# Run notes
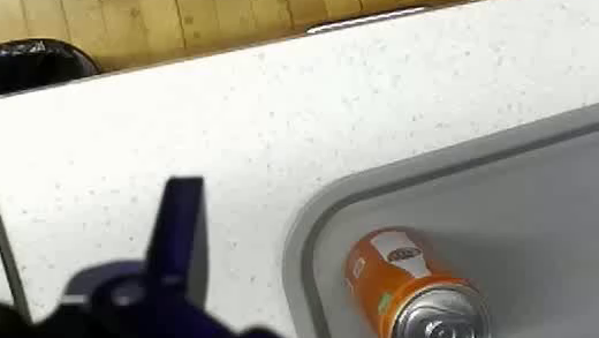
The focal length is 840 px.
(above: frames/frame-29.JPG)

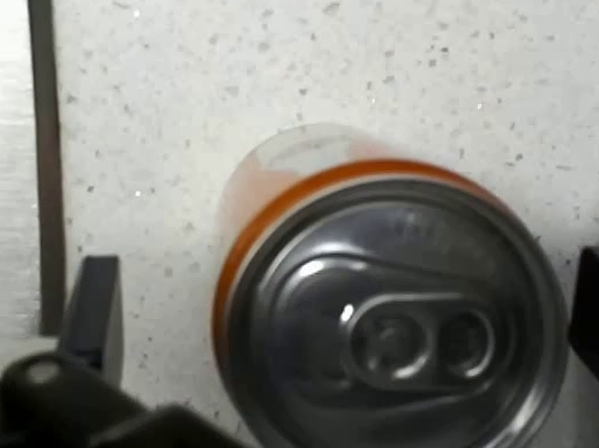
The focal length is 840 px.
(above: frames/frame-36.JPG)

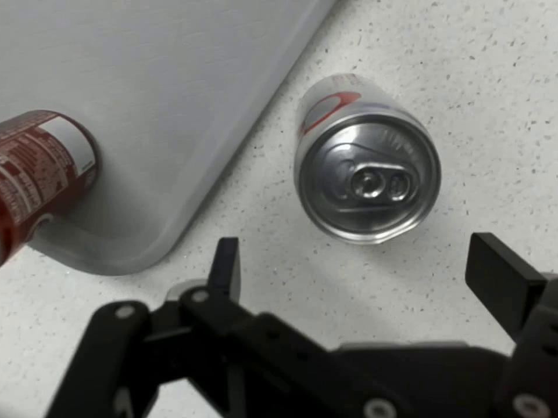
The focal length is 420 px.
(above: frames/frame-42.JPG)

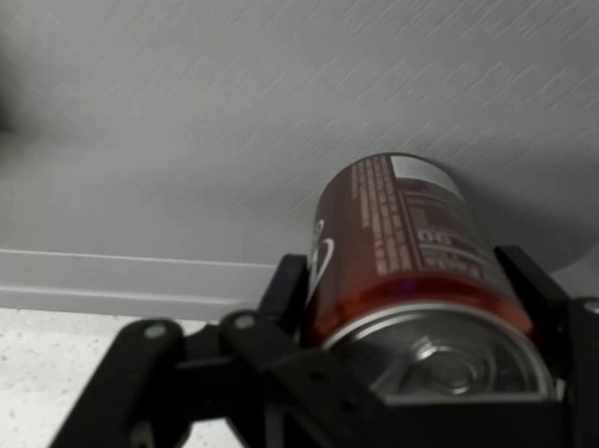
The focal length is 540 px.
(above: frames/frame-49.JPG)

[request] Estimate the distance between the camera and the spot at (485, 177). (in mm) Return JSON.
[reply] {"result_mm": 207}
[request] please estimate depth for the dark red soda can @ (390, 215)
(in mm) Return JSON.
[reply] {"result_mm": 152}
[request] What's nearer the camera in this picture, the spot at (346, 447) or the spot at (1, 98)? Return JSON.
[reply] {"result": "spot at (346, 447)"}
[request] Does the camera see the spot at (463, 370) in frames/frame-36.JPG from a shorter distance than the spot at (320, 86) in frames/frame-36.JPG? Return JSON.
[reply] {"result": true}
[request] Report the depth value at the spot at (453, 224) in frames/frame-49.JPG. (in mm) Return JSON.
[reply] {"result_mm": 149}
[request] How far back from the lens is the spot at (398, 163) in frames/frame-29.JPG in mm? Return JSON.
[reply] {"result_mm": 497}
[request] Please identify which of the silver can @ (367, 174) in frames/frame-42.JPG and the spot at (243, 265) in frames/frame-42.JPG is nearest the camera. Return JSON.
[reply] {"result": "silver can @ (367, 174) in frames/frame-42.JPG"}
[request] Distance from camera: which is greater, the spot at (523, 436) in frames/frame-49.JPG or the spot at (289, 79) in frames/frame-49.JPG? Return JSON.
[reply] {"result": "spot at (289, 79) in frames/frame-49.JPG"}
